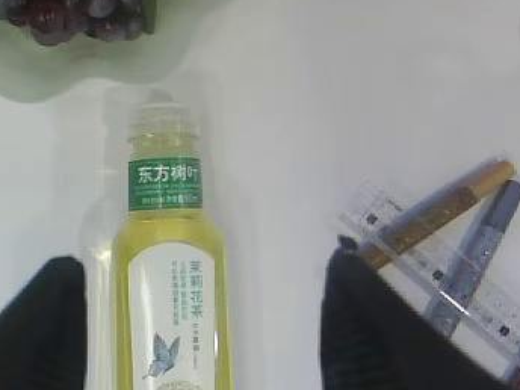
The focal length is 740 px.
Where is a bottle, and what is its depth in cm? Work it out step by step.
Position in the image: (171, 340)
Endpoints: (115, 304), (225, 300)
Size in pixels = sqrt((225 - 115)^2 + (304 - 300)^2) = 110 px
Physical size: about 5.6 cm
Distance = focal length * physical size / size in pixels = 740 * 5.6 / 110 = 37.7 cm
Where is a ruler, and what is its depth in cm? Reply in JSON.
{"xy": [490, 312], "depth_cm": 44.2}
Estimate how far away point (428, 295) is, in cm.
44.7
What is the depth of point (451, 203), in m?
0.45
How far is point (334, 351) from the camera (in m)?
0.11
